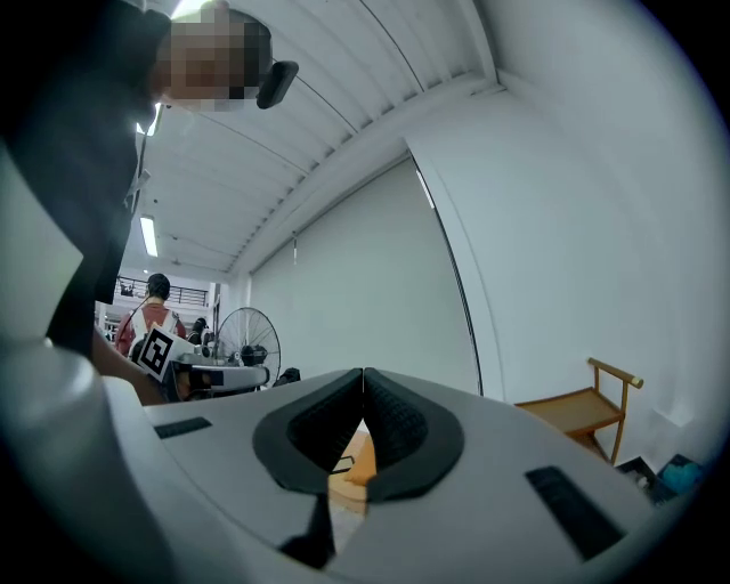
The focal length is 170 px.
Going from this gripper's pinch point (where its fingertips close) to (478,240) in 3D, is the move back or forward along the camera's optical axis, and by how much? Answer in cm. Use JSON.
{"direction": "forward", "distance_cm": 65.9}

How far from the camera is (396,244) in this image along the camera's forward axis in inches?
49.36

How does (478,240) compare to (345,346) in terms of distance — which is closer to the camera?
(478,240)

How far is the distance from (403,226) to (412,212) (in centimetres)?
12.5

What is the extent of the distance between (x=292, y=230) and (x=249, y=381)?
2.296 m

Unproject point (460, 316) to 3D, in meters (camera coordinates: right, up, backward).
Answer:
(0.547, -0.176, -0.946)

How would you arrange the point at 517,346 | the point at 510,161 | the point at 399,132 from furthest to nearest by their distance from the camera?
the point at 399,132
the point at 510,161
the point at 517,346

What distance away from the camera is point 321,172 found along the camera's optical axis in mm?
1536

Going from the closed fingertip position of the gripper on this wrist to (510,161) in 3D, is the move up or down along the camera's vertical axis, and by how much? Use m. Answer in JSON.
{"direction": "up", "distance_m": 0.752}

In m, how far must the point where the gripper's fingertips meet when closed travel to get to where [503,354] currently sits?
0.846

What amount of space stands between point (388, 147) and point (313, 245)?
124.4 centimetres

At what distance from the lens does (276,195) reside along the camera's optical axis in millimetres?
1891

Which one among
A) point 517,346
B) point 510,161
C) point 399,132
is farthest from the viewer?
point 399,132

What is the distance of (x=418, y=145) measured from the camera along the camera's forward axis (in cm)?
104.8

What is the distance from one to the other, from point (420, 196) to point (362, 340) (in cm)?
118.5

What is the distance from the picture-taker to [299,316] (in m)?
1.825

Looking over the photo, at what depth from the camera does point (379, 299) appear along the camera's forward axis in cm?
126.9

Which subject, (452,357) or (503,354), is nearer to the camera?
(503,354)

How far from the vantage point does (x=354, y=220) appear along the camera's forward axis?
1547mm

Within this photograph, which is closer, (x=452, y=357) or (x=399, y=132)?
(x=452, y=357)

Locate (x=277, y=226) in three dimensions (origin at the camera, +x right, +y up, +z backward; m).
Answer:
(-1.166, 0.786, -2.048)

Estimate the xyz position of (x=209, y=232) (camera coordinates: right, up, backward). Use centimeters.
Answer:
(-249.4, 86.4, -211.1)

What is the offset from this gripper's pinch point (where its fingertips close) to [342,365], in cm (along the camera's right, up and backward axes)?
(-20.0, -61.1, -127.4)

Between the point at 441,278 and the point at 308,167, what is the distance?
1774mm

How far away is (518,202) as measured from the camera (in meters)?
0.652

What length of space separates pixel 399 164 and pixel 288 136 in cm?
109.2

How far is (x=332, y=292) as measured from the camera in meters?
1.565
